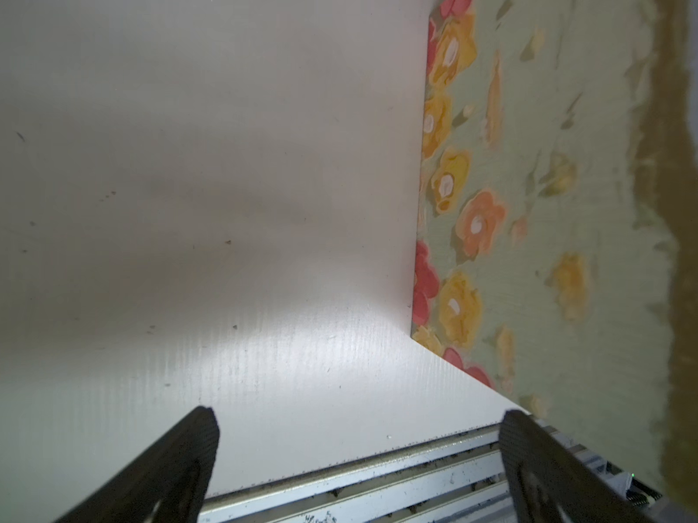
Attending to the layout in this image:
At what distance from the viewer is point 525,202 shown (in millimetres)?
126

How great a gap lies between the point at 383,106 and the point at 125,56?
13.6 cm

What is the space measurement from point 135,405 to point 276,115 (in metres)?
0.16

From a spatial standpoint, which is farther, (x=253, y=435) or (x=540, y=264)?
(x=253, y=435)

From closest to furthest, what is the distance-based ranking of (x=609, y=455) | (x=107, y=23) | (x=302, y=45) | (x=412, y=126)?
(x=609, y=455) < (x=107, y=23) < (x=302, y=45) < (x=412, y=126)

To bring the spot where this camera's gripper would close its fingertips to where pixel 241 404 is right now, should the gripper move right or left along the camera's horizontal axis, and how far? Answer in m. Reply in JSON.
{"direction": "left", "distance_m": 0.065}

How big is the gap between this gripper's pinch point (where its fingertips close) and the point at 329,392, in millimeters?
104

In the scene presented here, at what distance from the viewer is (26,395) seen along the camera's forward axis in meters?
0.14

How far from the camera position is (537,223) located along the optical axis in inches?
4.74

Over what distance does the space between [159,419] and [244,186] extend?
0.407 feet

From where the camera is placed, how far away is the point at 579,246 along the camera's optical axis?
4.11 inches

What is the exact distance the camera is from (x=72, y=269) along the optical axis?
13.9 cm

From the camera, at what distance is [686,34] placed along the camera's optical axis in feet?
0.27

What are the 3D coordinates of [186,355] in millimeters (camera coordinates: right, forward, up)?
(-87, 160, -47)

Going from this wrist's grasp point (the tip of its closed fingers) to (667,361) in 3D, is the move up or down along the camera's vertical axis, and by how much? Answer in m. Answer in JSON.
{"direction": "up", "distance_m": 0.024}

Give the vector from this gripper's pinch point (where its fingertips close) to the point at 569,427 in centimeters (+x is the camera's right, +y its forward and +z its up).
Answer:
(8.1, 1.3, -0.8)

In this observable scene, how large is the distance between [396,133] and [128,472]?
0.20 meters

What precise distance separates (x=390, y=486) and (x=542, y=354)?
0.16 metres

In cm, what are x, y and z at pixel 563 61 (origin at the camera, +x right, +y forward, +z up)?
(8.6, 11.3, 7.5)

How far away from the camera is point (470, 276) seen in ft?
0.51

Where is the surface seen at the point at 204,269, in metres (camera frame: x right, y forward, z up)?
(-0.077, 0.159, -0.004)

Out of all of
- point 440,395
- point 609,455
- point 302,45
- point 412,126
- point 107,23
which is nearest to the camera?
point 609,455

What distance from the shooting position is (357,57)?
18.0 centimetres

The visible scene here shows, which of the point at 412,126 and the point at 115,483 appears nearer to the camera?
the point at 115,483

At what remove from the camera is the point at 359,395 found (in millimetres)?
200

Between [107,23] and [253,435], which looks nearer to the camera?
[107,23]

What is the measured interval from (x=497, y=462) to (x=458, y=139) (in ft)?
0.84
